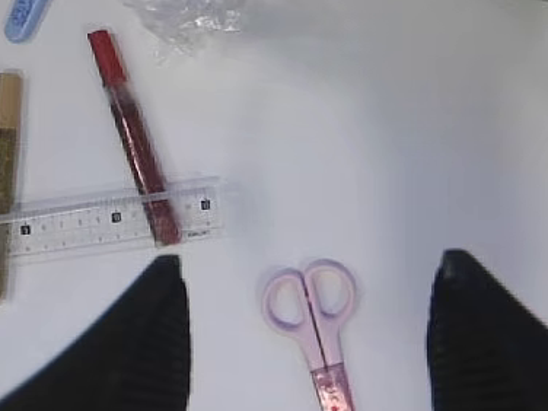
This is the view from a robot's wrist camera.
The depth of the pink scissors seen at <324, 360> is 405 millimetres.
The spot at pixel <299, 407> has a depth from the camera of 410 millimetres.
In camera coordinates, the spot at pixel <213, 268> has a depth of 415 millimetres.
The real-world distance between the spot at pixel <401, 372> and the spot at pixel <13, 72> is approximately 282 millimetres.
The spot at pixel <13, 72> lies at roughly 426 millimetres from the camera.
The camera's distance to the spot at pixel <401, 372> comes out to 406 millimetres.
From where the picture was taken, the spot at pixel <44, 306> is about 421 millimetres away.
